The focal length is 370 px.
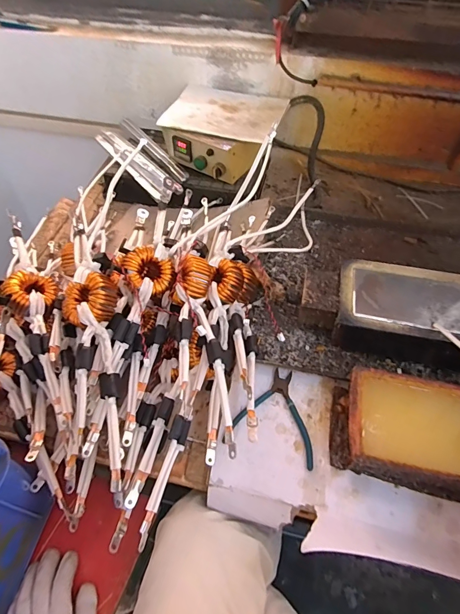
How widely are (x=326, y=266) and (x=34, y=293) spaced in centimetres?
52.4

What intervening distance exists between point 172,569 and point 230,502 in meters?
0.10

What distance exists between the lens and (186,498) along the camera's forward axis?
1.733 ft

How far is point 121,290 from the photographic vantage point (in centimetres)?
58.8

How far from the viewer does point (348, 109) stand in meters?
0.86

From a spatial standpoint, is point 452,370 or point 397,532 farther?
point 452,370

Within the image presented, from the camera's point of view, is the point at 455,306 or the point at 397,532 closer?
the point at 397,532

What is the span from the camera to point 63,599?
0.46 m

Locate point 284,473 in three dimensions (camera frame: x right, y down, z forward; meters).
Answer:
(0.074, 0.226, 0.498)

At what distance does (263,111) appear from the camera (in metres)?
0.82

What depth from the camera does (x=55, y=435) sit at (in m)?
0.55

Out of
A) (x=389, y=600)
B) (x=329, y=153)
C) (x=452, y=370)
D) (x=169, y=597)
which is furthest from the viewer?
(x=389, y=600)

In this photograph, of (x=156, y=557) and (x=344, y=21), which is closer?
(x=156, y=557)

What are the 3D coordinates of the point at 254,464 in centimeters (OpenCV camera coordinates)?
(3.3, 21.5, 50.4)

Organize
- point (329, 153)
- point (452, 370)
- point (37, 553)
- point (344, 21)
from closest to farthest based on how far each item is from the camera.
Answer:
point (37, 553)
point (452, 370)
point (344, 21)
point (329, 153)

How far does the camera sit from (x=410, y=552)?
1.404 feet

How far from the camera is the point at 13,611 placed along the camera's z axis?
0.46 metres

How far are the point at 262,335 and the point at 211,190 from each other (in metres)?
0.38

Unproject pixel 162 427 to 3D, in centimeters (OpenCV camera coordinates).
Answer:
(-9.3, 16.6, 50.7)

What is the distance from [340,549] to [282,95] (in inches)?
35.61

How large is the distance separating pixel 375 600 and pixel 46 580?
101.1 centimetres

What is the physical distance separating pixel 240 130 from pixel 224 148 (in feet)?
0.23

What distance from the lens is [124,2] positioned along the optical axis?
2.878 feet
